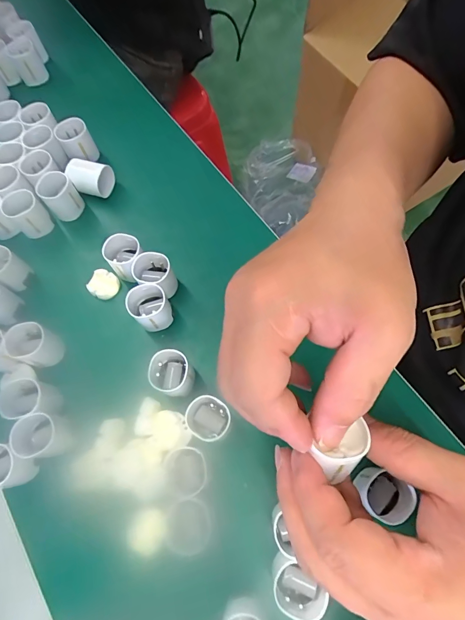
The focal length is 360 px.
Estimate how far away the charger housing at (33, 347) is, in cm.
28.5
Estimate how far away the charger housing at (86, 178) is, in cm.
34.7
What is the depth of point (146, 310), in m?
0.277
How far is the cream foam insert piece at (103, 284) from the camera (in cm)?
31.7
